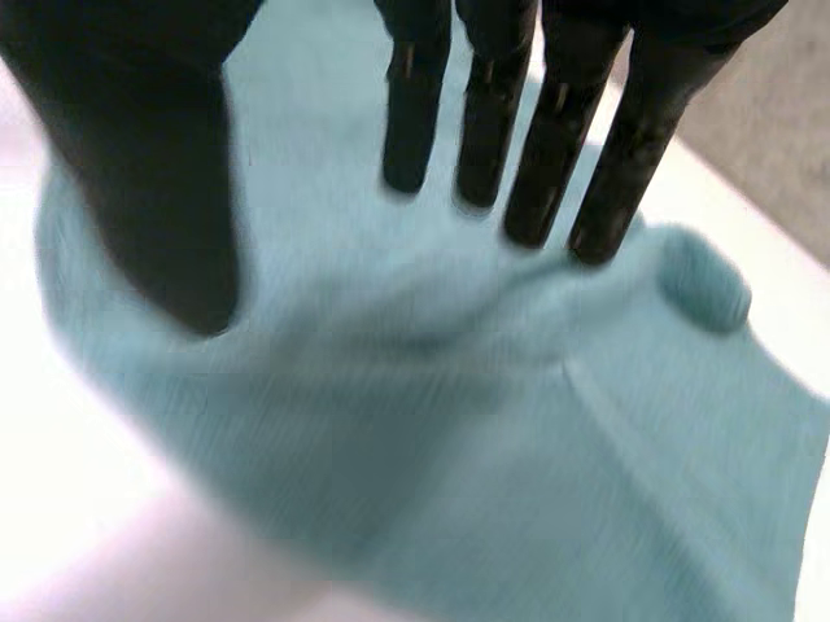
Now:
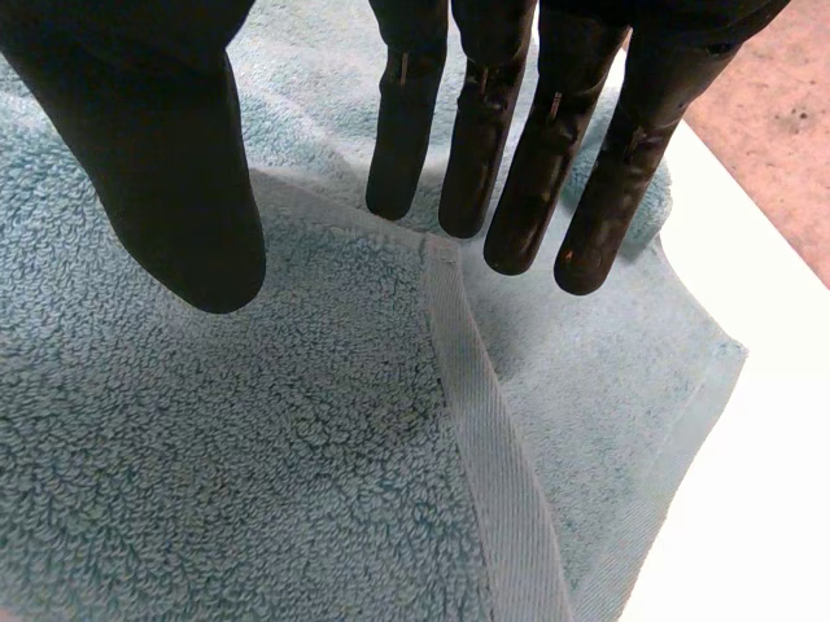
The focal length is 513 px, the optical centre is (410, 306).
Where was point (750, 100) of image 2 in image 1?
[781, 158]
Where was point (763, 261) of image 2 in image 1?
[817, 299]
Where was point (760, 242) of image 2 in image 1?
[811, 282]
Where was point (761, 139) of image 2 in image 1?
[798, 190]
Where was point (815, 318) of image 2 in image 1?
out of view
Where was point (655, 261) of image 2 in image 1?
[745, 341]
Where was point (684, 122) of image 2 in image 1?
[724, 180]
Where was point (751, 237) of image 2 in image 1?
[803, 279]
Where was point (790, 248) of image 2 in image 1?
out of view
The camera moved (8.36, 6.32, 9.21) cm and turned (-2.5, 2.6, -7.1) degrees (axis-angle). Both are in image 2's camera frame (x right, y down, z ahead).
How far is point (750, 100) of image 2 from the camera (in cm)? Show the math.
Same point in image 1: (781, 158)
Lens distortion: small
Without the rotation = (781, 158) rotated by (2.5, -2.6, 7.1) degrees = (767, 184)
Disparity in y = 184 - 100 = 84 px
Pixels from centre = 184 - 306 = -122 px
Depth = (focal length * move down - pixels from centre * move ahead) / disparity = (513 * 6.32 - (-122) * 9.21) / 84 = (3242.16 - (-1123.62)) / 84 = 4365.78 / 84 = 52.0 cm
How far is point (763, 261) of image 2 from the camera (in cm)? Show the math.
Same point in image 1: (817, 299)
Lens distortion: small
Without the rotation = (817, 299) rotated by (2.5, -2.6, 7.1) degrees = (779, 325)
Disparity in y = 325 - 261 = 64 px
Pixels from centre = 325 - 306 = 19 px
Depth = (focal length * move down - pixels from centre * move ahead) / disparity = (513 * 6.32 - 19 * 9.21) / 64 = (3242.16 - 174.99) / 64 = 3067.17 / 64 = 47.9 cm
